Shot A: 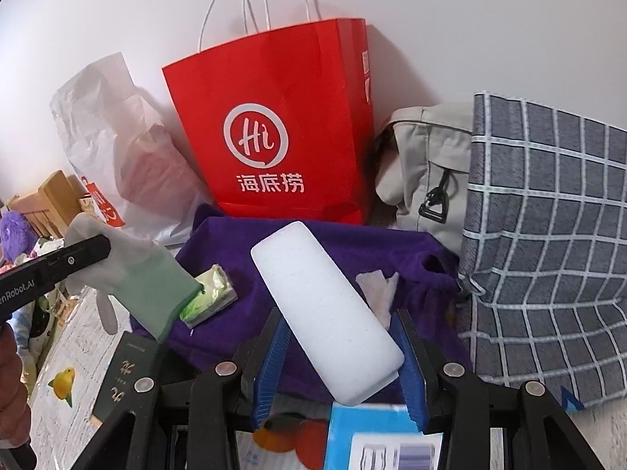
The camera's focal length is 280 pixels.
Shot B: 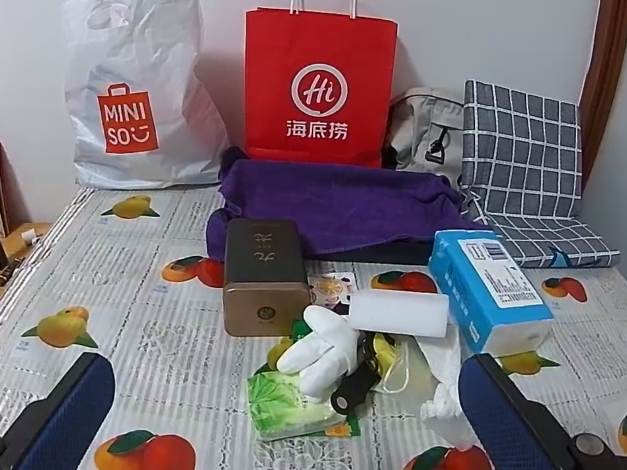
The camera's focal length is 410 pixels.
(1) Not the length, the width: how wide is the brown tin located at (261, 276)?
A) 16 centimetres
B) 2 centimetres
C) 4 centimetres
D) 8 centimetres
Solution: D)
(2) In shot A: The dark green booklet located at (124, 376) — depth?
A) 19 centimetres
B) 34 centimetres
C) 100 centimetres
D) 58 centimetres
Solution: A)
